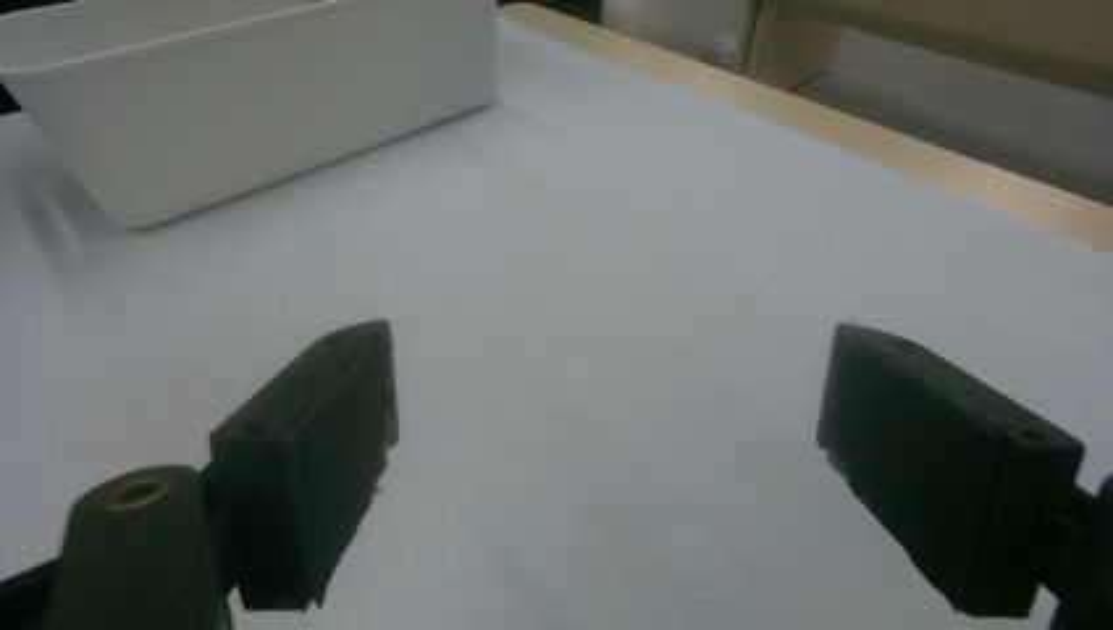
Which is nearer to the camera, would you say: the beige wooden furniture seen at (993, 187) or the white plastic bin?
white plastic bin

